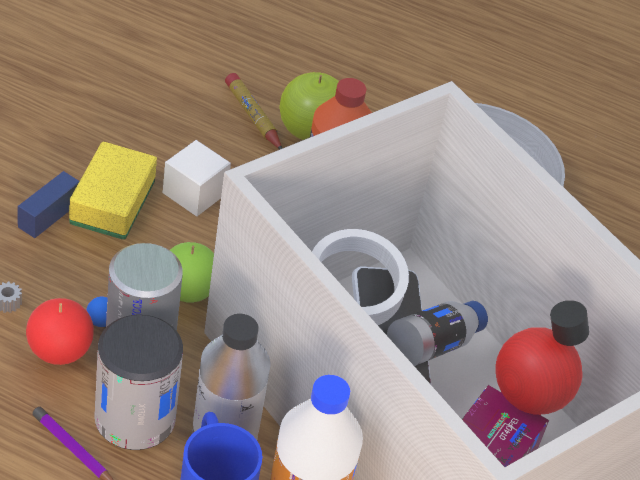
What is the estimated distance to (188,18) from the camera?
185.3cm

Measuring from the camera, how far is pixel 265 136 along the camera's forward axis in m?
1.720

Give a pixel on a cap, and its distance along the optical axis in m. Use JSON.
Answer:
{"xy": [569, 323], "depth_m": 1.355}

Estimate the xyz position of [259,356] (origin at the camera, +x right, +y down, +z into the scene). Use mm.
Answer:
(-52, 101, 1356)

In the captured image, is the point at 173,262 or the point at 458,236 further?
the point at 458,236

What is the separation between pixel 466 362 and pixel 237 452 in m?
0.297

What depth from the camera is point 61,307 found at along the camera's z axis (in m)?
1.444

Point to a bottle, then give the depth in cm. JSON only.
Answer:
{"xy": [233, 376], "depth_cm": 134.8}

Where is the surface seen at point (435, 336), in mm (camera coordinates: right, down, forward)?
(104, 87, 1416)

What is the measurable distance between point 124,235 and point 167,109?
0.204m

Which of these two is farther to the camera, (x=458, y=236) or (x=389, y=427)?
(x=458, y=236)

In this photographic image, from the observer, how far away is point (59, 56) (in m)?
1.776

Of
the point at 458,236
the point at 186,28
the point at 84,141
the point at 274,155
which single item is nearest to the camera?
the point at 274,155

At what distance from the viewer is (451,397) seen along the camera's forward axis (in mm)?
1512

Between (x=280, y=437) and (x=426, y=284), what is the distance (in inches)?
14.62

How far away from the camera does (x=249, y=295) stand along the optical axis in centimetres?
141.8

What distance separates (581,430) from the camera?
122.8 cm

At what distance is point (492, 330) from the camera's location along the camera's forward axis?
1569 millimetres

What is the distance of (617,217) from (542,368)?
1.323 ft
